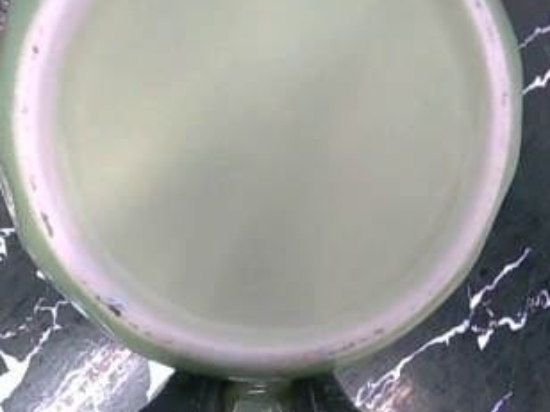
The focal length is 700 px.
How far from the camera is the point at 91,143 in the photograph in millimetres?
97

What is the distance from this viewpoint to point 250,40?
0.317ft

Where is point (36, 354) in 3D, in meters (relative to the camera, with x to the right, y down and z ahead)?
(-0.066, 0.041, 0.189)

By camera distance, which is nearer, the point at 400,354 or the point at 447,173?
the point at 447,173

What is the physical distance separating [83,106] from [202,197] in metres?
0.020

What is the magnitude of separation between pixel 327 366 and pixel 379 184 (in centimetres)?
3.0

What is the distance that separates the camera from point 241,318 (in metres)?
0.104

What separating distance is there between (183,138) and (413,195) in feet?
0.113

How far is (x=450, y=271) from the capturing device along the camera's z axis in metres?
0.106

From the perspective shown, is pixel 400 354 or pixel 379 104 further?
pixel 400 354

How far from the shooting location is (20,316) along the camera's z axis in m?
0.186

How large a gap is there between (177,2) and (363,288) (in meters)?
0.048

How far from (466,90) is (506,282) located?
127mm

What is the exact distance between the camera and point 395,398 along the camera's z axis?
214mm

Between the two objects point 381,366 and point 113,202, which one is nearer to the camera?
point 113,202

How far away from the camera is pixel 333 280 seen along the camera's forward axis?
10.5 cm

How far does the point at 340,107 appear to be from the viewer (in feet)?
0.327

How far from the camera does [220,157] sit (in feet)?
0.326

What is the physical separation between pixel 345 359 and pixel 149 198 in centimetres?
4.0

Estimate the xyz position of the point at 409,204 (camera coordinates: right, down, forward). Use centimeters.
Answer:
(2.0, 0.0, 10.3)

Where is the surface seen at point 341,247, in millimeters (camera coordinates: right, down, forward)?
(10, 6, 104)
